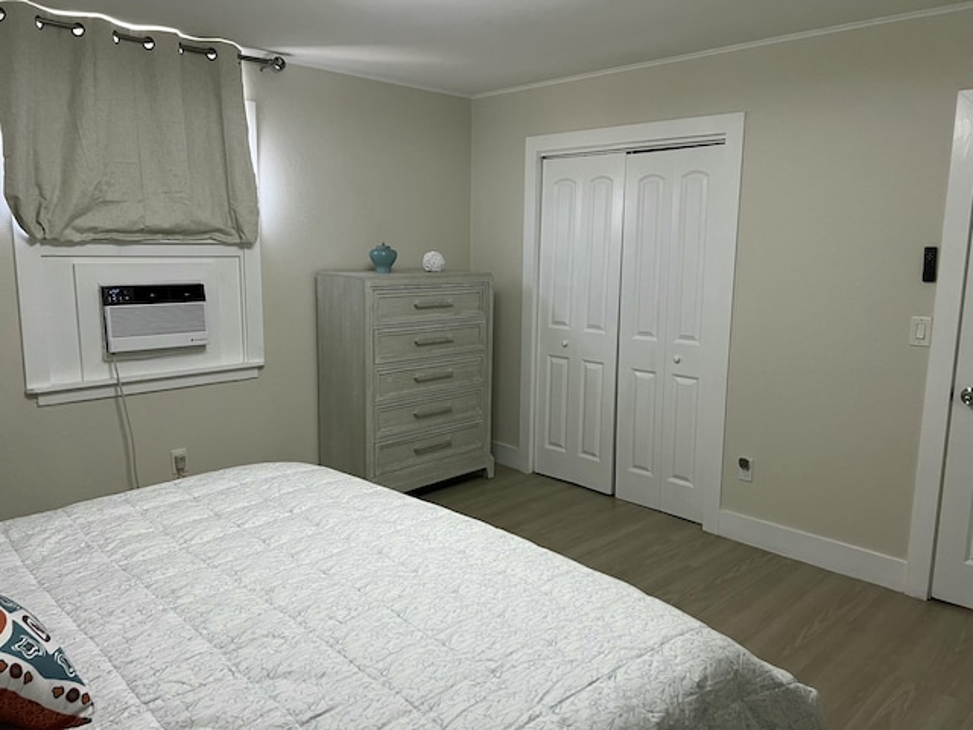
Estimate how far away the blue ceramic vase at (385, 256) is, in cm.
397.9
